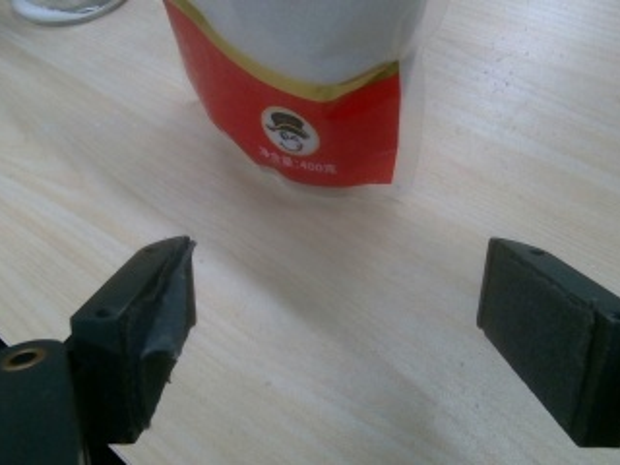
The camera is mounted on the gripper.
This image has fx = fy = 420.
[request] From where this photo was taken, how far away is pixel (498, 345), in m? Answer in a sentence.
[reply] Looking through the camera, pixel (498, 345) is about 0.094 m away.
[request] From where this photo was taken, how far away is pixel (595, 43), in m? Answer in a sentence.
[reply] Looking through the camera, pixel (595, 43) is about 0.229 m away.
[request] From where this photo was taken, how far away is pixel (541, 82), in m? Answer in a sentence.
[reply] Looking through the camera, pixel (541, 82) is about 0.213 m away.
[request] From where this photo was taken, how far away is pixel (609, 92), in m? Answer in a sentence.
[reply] Looking through the camera, pixel (609, 92) is about 0.208 m away.
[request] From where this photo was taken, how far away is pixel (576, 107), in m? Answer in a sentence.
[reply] Looking through the camera, pixel (576, 107) is about 0.202 m away.
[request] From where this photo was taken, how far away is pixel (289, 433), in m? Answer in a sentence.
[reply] Looking through the camera, pixel (289, 433) is about 0.128 m away.
